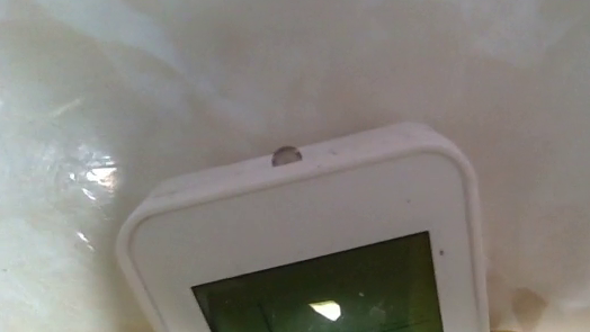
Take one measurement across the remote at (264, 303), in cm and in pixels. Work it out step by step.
Actual span ≈ 5.5 cm
Endpoints: (146, 314), (484, 285)
Apparent span = √((484 − 146)² + (314 − 285)²) = 339 px
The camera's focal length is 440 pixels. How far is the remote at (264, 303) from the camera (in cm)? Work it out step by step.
Depth = focal length × actual span / apparent span = 440 × 5.5 / 339 = 7.1 cm
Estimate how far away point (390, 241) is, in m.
0.069
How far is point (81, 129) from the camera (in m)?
0.073
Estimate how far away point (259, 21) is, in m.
0.069
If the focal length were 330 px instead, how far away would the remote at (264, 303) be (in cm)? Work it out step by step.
Depth = focal length × actual span / apparent span = 330 × 5.5 / 339 = 5.4 cm
